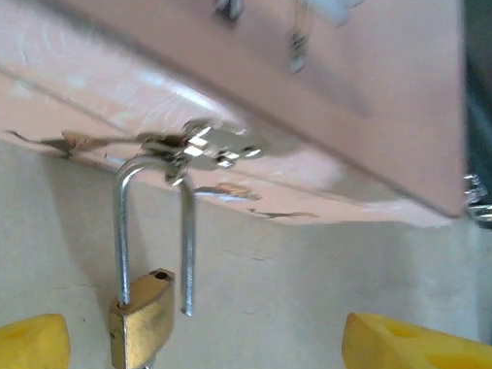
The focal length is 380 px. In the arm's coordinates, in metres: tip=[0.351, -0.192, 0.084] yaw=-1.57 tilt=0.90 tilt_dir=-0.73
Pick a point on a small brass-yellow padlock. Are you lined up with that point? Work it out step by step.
Small brass-yellow padlock: at (140, 323)
Where the gripper would land if lowered straight down: (120, 315)
Error right in the picture ≈ 0.007 m
Error up in the picture ≈ -0.004 m
Picture right, in the arm's axes = (cos(yaw), sin(yaw)) = (cos(-1.57), sin(-1.57)) = (0.001, -1.000)
Picture up, in the arm's axes = (-sin(yaw), cos(yaw)) = (1.000, 0.001)
Move = error right × picture right + error up × picture up = 0.007 × (0.001, -1.000) + (-0.004) × (1.000, 0.001) = (-0.004, -0.007) m
Goal = tip + move = (0.351, -0.192) + (-0.004, -0.007) = (0.347, -0.199) m
Distance to move = √((-0.004)² + (-0.007)²) = 0.008 m
Lined up (within 0.02 m)? 0.008 < 0.02, so yes
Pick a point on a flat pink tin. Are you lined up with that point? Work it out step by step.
Flat pink tin: at (91, 62)
Where the gripper would land if lowered straight down: (120, 315)
Error right in the picture ≈ -0.036 m
Error up in the picture ≈ 0.055 m
Picture right, in the arm's axes = (cos(yaw), sin(yaw)) = (cos(-1.57), sin(-1.57)) = (0.001, -1.000)
Picture up, in the arm's axes = (-sin(yaw), cos(yaw)) = (1.000, 0.001)
Move = error right × picture right + error up × picture up = -0.036 × (0.001, -1.000) + 0.055 × (1.000, 0.001) = (0.055, 0.036) m
Goal = tip + move = (0.351, -0.192) + (0.055, 0.036) = (0.406, -0.156) m
Distance to move = √(0.055² + 0.036²) = 0.066 m
Lined up (within 0.02 m)? 0.066 ≥ 0.02, so no
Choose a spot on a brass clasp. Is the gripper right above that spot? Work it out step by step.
Brass clasp: at (213, 146)
Where the gripper would land if lowered straight down: (120, 315)
Error right in the picture ≈ -0.001 m
Error up in the picture ≈ 0.046 m
Picture right, in the arm's axes = (cos(yaw), sin(yaw)) = (cos(-1.57), sin(-1.57)) = (0.001, -1.000)
Picture up, in the arm's axes = (-sin(yaw), cos(yaw)) = (1.000, 0.001)
Move = error right × picture right + error up × picture up = -0.001 × (0.001, -1.000) + 0.046 × (1.000, 0.001) = (0.046, 0.001) m
Goal = tip + move = (0.351, -0.192) + (0.046, 0.001) = (0.397, -0.191) m
Distance to move = √(0.046² + 0.001²) = 0.046 m
Lined up (within 0.02 m)? 0.046 ≥ 0.02, so no
